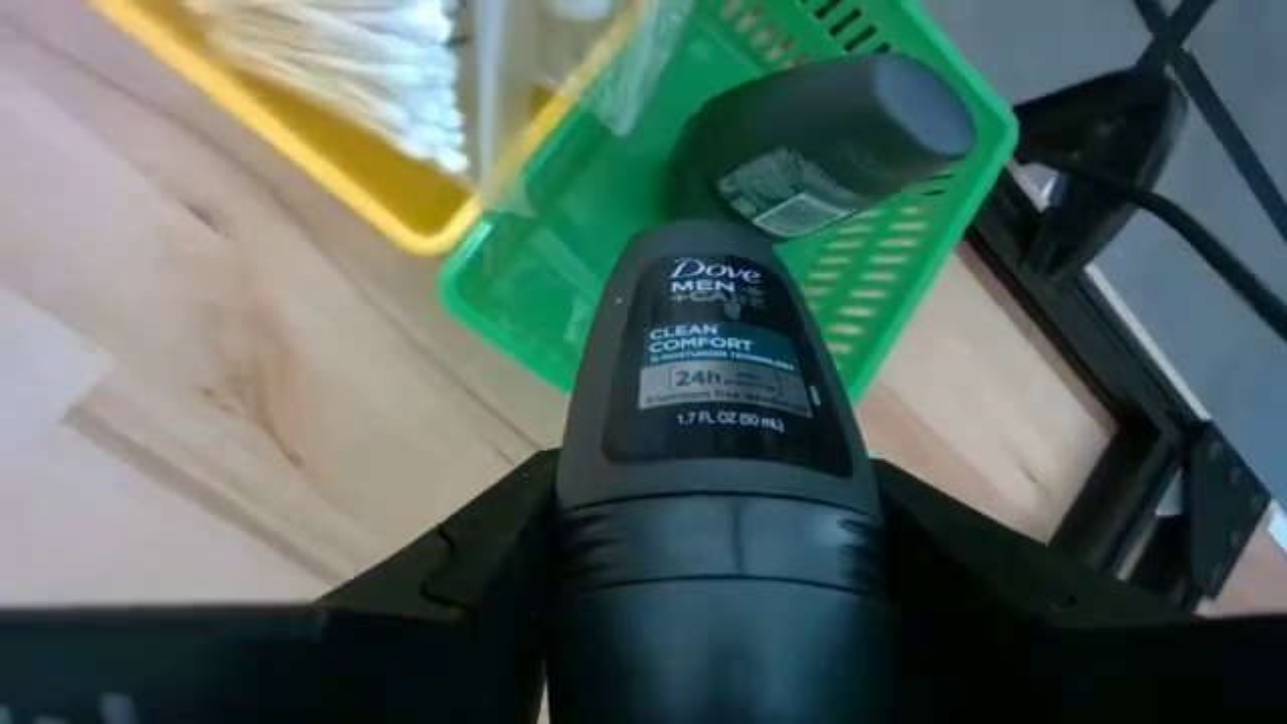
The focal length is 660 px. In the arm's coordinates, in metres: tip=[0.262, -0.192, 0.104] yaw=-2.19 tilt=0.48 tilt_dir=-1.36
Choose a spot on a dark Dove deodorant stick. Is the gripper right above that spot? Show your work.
Dark Dove deodorant stick: pixel (708, 431)
Spot straight below the gripper: (707, 476)
Offset right in the picture ≈ -0.011 m
Offset up in the picture ≈ 0.010 m
Picture right, in the arm's axes = (cos(yaw), sin(yaw)) = (cos(-2.19), sin(-2.19)) = (-0.580, -0.814)
Picture up, in the arm's axes = (-sin(yaw), cos(yaw)) = (0.814, -0.580)
Move = offset right * picture right + offset up * picture up = -0.011 * (-0.580, -0.814) + 0.010 * (0.814, -0.580) = (0.015, 0.003) m
Goal = tip + move = (0.262, -0.192) + (0.015, 0.003) = (0.277, -0.189) m
Distance to move = sqrt(0.015^2 + 0.003^2) = 0.015 m
Lined up (within 0.02 m)? 0.015 < 0.02, so yes
